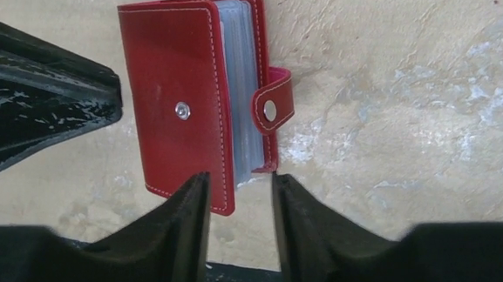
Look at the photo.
Q: In the approach direction, what's the distance between the fingertips and the red card holder at (170, 29) in cm? A rough figure will do.
A: 7
Q: So if I just push forward from here, do I pass within 2 centimetres of the red card holder at (170, 29)? Write 1 for yes and 0 for no.
A: 0
